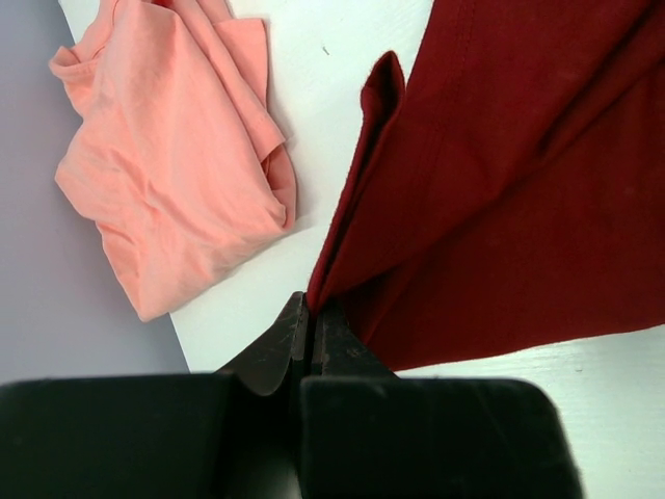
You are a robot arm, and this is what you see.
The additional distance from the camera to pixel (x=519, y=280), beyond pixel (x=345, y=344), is 9.8 centimeters.
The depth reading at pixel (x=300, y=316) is 11.4 centimeters.
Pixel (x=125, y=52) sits 27.6 centimeters from the camera.
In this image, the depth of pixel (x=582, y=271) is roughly 18.0 centimeters.
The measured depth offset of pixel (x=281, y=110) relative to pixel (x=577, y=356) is 7.7 centimeters.
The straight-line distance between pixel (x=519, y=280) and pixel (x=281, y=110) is 18.7 centimeters.
